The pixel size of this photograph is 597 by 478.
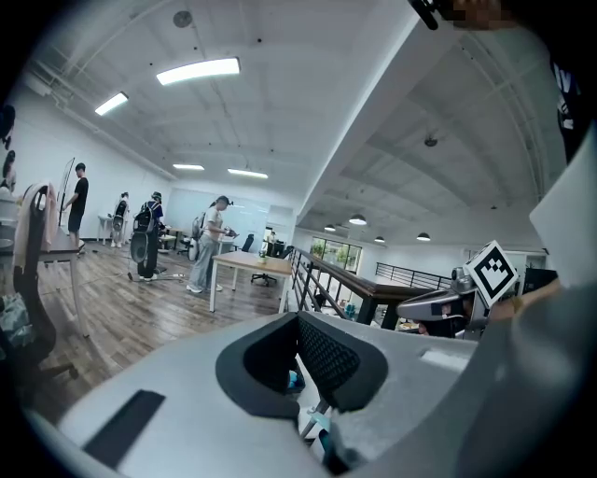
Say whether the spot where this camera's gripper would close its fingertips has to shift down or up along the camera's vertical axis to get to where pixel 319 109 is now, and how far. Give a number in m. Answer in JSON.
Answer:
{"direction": "up", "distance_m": 2.594}

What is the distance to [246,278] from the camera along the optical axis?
338.2 cm

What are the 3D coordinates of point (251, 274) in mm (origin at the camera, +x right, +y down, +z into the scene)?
(-1334, 979, 3909)

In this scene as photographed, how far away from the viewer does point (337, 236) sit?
6997 millimetres

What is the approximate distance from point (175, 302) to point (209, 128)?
4.258m

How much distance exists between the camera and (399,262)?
6.248 m

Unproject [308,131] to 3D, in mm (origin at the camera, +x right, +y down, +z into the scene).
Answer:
(249, -2540, 2798)

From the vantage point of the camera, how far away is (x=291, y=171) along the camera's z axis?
4622 millimetres

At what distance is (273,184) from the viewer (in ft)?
16.568

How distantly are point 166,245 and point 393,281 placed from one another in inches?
401.31

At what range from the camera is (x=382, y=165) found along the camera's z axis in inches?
125.29

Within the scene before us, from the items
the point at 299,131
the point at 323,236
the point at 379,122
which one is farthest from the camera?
the point at 323,236

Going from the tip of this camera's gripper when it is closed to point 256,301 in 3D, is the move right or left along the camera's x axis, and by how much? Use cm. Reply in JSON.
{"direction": "left", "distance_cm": 73.1}

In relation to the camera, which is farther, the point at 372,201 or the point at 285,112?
the point at 372,201

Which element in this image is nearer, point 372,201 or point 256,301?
point 256,301

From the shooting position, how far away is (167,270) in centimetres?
238.5

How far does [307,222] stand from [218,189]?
4168mm

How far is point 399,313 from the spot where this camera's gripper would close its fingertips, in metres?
0.179

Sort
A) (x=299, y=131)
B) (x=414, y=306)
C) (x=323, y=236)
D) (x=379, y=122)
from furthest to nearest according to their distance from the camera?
(x=323, y=236) > (x=299, y=131) > (x=379, y=122) > (x=414, y=306)

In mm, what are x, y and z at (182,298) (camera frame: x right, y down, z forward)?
(-1706, 862, 1661)

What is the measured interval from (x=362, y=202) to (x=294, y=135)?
3621mm

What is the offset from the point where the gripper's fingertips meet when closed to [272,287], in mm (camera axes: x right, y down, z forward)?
(-587, 1047, 3077)

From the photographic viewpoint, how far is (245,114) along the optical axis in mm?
2466

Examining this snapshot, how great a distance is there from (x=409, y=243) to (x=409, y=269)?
1.230 meters

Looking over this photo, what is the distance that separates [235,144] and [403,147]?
4525 millimetres

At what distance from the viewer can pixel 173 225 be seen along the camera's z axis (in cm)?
438.9
